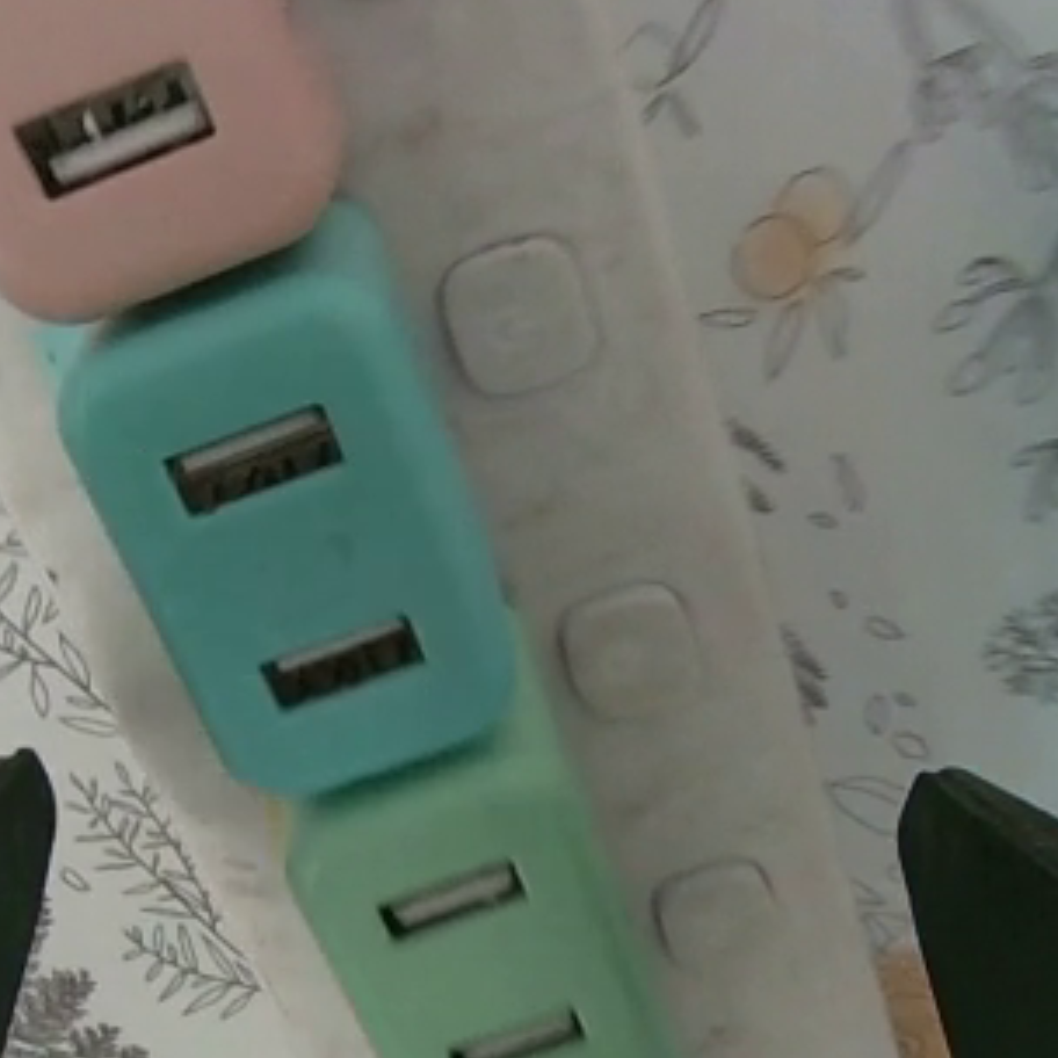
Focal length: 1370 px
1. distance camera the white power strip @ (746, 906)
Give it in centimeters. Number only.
17.9
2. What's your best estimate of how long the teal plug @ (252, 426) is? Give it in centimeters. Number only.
4.1
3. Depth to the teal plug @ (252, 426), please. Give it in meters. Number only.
0.099
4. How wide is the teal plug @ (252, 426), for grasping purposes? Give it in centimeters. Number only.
2.6
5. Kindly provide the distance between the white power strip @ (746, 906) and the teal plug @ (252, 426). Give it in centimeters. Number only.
10.8
